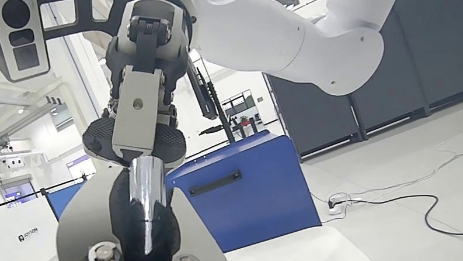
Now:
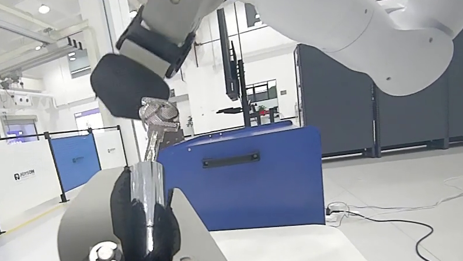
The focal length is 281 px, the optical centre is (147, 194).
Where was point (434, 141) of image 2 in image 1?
[415, 111]
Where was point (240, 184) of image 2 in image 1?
[229, 204]
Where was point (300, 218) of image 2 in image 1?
[294, 225]
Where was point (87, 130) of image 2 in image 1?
[82, 177]
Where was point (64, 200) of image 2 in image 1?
hidden
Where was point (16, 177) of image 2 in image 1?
[21, 238]
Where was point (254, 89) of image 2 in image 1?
[232, 102]
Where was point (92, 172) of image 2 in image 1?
hidden
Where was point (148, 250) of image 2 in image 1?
moved
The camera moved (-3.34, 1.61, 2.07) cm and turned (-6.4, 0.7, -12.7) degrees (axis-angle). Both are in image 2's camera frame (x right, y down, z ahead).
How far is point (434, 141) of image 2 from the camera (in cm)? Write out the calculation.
Match in image 1: (415, 111)
Lens distortion: too large to triangulate
Depth ≈ 317.3 cm
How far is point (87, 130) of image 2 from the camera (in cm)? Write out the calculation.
Match in image 1: (82, 177)
Lens distortion: small
With the camera's turn undone = (82, 177) rotated by (6.4, -0.7, 12.7) degrees = (86, 131)
Parallax in x = 86 − 87 = -1 px, too small to triangulate
Depth ≈ 552.7 cm
